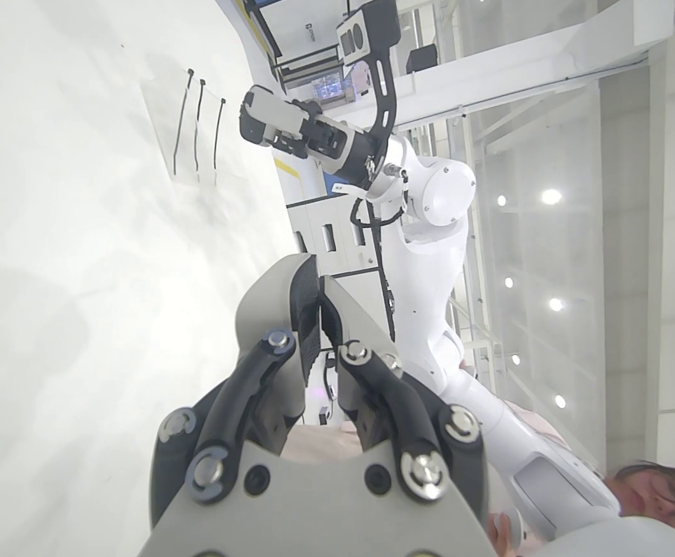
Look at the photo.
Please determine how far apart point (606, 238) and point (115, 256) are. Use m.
3.802
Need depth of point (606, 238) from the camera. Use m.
2.898
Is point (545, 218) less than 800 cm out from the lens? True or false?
True.
